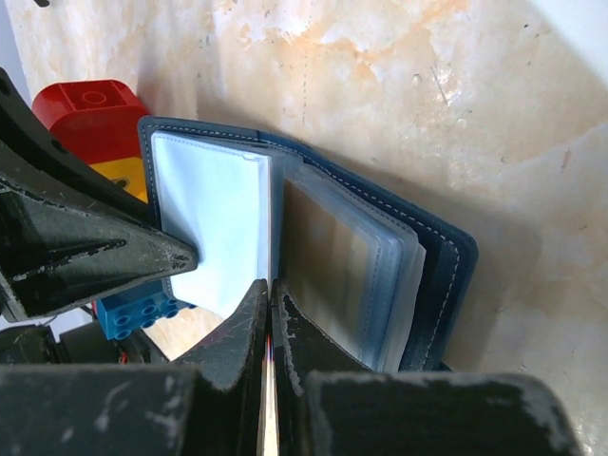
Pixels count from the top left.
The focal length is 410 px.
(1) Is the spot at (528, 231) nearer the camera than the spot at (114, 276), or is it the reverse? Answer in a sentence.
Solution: In the comparison between the spot at (528, 231) and the spot at (114, 276), the closer to the camera is the spot at (528, 231).
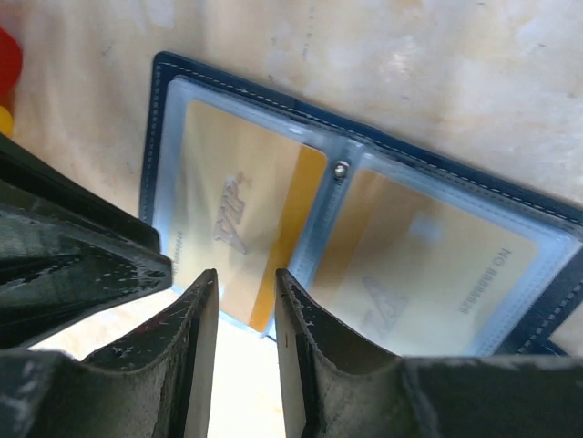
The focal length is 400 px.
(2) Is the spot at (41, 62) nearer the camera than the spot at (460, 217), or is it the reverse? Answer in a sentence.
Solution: In the comparison between the spot at (41, 62) and the spot at (460, 217), the closer to the camera is the spot at (460, 217).
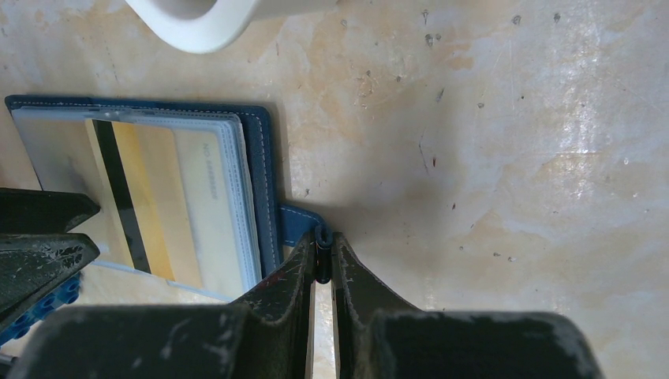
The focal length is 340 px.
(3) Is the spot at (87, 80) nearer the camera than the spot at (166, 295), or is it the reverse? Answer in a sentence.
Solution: In the comparison between the spot at (87, 80) and the spot at (166, 295), the closer to the camera is the spot at (87, 80).
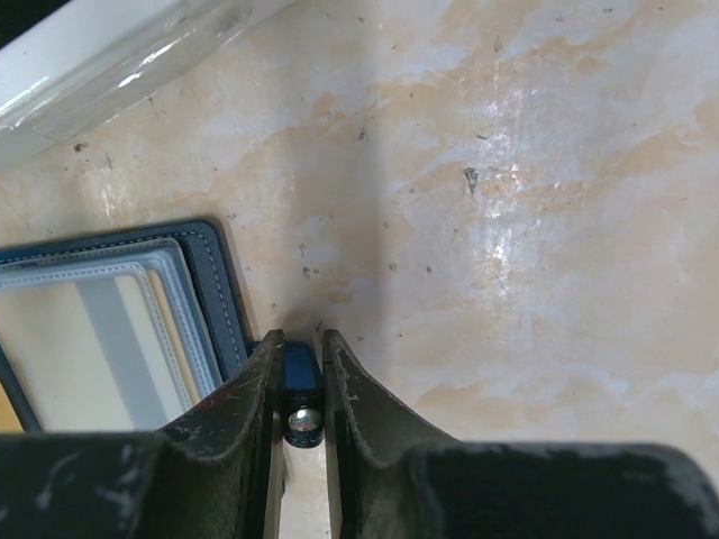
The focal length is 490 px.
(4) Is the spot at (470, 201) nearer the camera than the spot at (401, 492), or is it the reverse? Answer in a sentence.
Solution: In the comparison between the spot at (470, 201) and the spot at (401, 492), the closer to the camera is the spot at (401, 492).
